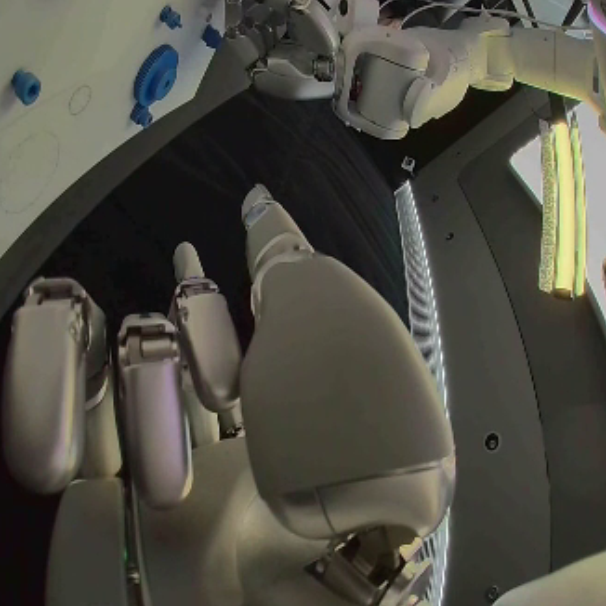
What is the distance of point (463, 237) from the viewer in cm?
186.9

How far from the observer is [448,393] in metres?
1.358

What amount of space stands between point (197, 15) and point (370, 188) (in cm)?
231.8

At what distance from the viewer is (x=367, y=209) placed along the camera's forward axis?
6.691 feet

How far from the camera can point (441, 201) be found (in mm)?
2281

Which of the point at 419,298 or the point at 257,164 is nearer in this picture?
the point at 257,164

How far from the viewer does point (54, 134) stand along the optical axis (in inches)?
4.34

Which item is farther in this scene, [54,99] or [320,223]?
[320,223]

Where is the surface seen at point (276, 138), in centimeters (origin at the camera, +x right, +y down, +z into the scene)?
(-14.5, -81.3, 141.0)

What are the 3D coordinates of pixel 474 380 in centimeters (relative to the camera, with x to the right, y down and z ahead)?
(101.7, 36.1, 128.5)

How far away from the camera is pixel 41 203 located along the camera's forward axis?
136 mm

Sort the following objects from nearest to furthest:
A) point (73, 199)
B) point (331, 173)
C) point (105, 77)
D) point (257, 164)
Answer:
point (105, 77) → point (73, 199) → point (257, 164) → point (331, 173)

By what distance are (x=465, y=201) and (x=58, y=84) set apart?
2.650 metres

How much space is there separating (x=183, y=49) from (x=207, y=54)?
0.259ft

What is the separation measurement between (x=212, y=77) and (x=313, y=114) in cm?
189.2

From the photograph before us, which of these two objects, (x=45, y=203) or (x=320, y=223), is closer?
(x=45, y=203)

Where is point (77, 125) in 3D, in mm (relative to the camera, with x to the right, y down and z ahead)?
(-183, -120, 130)

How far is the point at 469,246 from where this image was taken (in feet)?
5.843

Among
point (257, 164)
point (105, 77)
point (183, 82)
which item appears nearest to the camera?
point (105, 77)

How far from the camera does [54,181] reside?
14.0 centimetres

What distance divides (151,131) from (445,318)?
185.1cm

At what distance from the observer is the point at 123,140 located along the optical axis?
220mm

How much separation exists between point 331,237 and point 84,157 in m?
1.389
